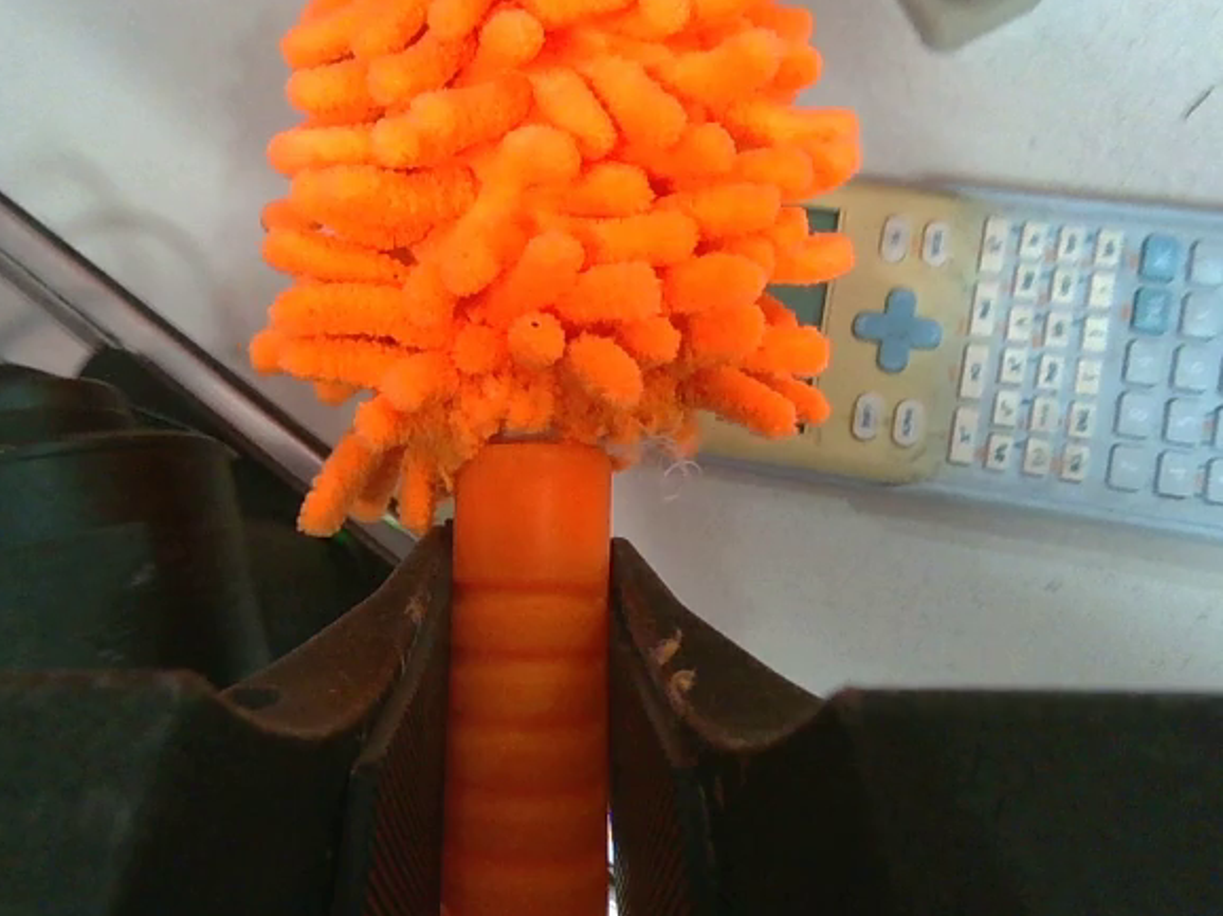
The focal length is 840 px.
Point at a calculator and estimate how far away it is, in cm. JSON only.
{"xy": [1027, 339], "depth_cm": 20.7}
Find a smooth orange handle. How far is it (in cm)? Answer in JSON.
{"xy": [525, 826], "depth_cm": 10.7}
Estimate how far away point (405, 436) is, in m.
0.118
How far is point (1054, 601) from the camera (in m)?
0.217
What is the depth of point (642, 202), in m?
0.110
